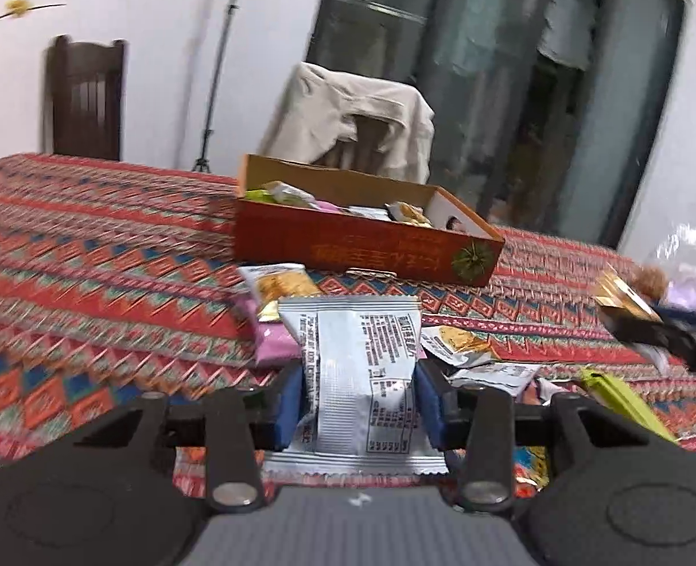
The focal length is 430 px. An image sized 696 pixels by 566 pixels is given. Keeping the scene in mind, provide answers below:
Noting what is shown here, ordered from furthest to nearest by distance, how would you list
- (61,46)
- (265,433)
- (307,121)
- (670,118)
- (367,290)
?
(670,118)
(307,121)
(61,46)
(367,290)
(265,433)

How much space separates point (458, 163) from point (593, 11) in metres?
1.423

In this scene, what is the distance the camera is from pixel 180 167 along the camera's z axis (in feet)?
5.909

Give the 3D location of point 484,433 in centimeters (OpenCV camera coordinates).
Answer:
(2.7, 3.1, 8.0)

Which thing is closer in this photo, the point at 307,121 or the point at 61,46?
the point at 61,46

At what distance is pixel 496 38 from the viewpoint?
193.7cm

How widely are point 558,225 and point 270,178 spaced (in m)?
2.412

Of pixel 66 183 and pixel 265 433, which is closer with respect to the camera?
pixel 265 433

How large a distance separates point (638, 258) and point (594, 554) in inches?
123.89

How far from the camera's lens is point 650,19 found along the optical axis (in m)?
1.868

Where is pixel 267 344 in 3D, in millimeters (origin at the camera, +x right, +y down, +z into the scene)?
(-59, 45, 312)

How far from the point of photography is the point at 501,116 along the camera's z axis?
7.101ft

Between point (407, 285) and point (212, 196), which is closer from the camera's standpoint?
point (407, 285)

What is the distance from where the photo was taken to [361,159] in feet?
4.575

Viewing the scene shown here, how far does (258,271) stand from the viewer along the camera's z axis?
0.374 meters

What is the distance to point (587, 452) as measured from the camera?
0.067 m

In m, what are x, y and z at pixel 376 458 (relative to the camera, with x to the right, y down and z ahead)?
(0.009, 0.055, 0.126)

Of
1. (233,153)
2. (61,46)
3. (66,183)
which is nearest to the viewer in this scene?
(66,183)

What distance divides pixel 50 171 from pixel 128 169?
141mm

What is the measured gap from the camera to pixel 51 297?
1.015ft

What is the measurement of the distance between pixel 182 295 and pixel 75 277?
0.110 meters

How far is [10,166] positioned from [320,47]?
1682mm

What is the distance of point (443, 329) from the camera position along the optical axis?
0.394 metres
